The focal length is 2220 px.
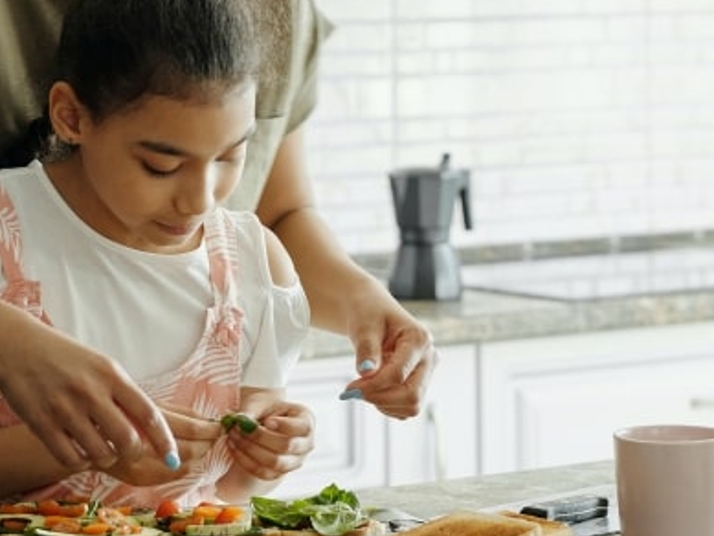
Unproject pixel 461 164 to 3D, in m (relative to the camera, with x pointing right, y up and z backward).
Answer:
(0.21, 0.20, -4.37)

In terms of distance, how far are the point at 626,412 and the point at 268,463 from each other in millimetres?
1807

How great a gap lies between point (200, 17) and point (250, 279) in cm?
32

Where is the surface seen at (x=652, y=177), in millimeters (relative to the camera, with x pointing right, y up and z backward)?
(616, 189, -4627)

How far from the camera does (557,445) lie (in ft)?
12.0

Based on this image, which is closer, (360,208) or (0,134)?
(0,134)

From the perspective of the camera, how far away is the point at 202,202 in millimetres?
2030

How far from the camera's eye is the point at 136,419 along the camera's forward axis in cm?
172

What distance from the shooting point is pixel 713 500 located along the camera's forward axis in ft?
6.09

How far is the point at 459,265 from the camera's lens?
3.91 meters

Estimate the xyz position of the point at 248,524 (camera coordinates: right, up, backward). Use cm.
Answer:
(-9, -21, -180)

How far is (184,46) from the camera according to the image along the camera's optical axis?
202 cm

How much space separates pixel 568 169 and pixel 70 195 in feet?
8.10

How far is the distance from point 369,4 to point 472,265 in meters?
0.55

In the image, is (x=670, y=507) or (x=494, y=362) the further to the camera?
(x=494, y=362)

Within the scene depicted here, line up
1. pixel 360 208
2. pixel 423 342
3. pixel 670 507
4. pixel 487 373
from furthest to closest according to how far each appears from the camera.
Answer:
pixel 360 208
pixel 487 373
pixel 423 342
pixel 670 507

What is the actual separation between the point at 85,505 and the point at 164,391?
0.32 m

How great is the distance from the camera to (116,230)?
2163 mm

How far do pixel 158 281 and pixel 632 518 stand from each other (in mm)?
551

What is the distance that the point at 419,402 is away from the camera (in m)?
2.17

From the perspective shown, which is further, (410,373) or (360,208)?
(360,208)

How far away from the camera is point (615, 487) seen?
199cm

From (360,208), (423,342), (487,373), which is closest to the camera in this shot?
(423,342)
